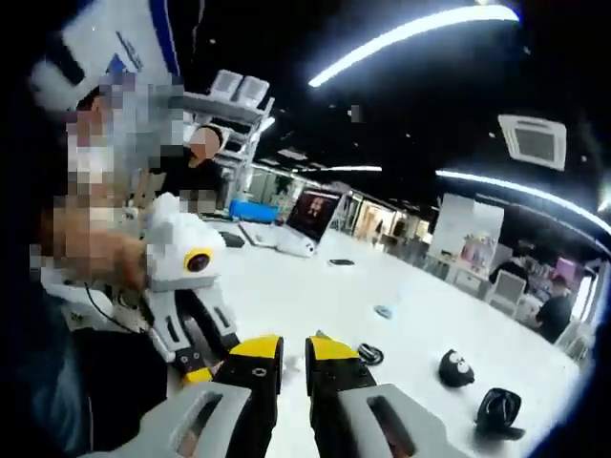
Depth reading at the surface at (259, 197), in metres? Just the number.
5.718
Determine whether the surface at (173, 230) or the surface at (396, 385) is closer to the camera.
surface at (173, 230)
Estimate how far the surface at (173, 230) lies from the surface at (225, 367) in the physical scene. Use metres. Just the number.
0.118
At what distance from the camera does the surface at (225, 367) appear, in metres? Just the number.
0.067
